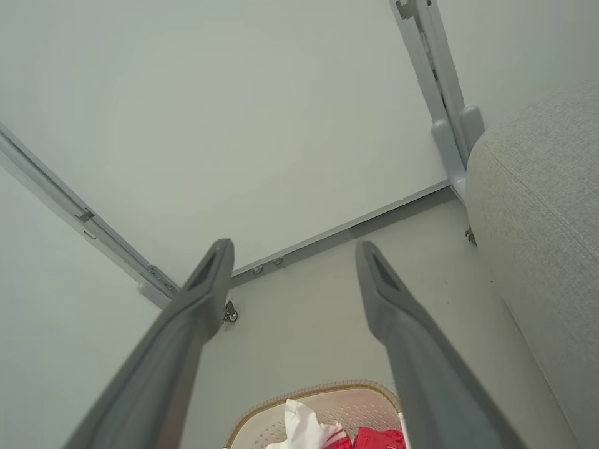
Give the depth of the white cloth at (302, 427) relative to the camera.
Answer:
~0.467 meters
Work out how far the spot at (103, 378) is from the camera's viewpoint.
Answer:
~0.712 meters
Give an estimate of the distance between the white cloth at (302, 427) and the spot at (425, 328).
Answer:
~0.487 meters
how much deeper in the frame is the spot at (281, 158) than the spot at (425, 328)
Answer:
~0.716 meters
